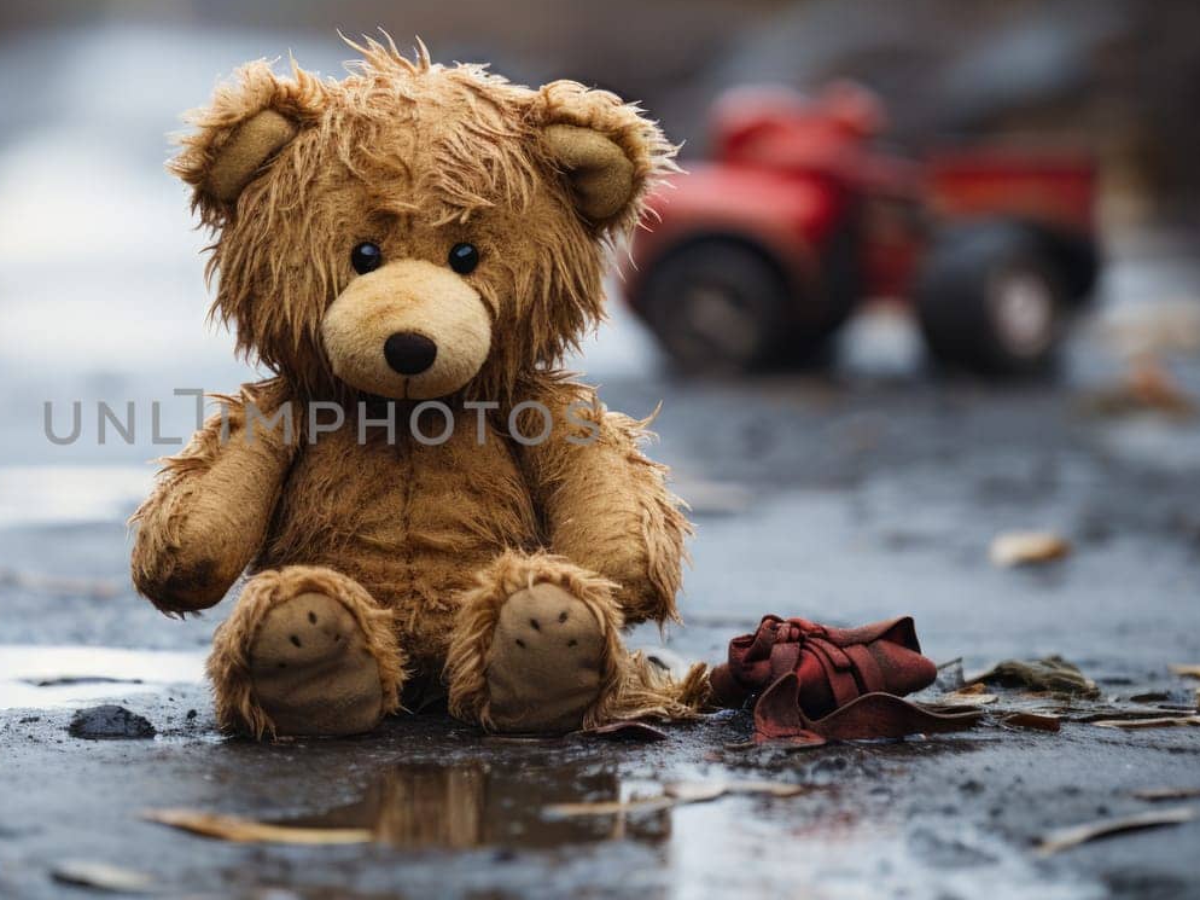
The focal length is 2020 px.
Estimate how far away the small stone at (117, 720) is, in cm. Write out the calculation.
Edges: (67, 728), (156, 728)
Physical span: about 16.7 cm
Span in pixels = 156 - 67 = 89 px
Distance from the camera = focal length * physical span / span in pixels = 2020 * 16.7 / 89 = 379.0 cm
